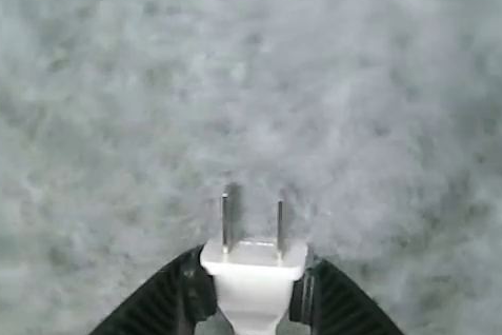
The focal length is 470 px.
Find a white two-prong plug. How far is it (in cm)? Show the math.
Position in the image: (256, 271)
Opposite edges: (207, 272), (289, 298)
Apparent size = √((289 − 207)² + (298 − 272)²) = 86 px
Physical size ≈ 2.0 cm
Depth = focal length × physical size / apparent size = 470 × 2.0 / 86 = 10.9 cm
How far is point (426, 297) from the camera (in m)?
0.128
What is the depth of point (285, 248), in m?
0.115
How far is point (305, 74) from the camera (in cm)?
10.1
